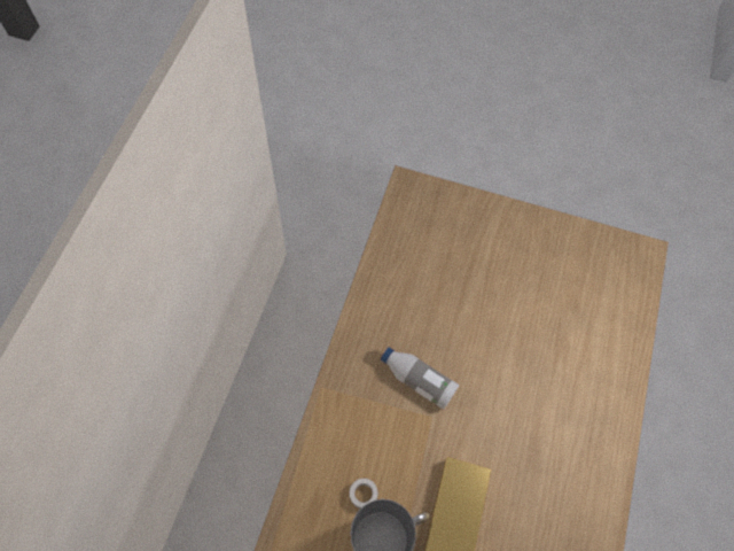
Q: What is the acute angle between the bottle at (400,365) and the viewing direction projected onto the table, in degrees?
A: 59 degrees
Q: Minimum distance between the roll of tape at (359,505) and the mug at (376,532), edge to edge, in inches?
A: 0.3 in
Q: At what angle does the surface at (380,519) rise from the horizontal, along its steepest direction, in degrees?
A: 1 degree
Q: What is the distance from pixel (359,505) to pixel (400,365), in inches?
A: 9.8 in
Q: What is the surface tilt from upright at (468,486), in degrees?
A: 90 degrees
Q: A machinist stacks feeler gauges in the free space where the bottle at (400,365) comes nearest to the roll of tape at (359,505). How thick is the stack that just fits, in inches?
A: 6.9 in
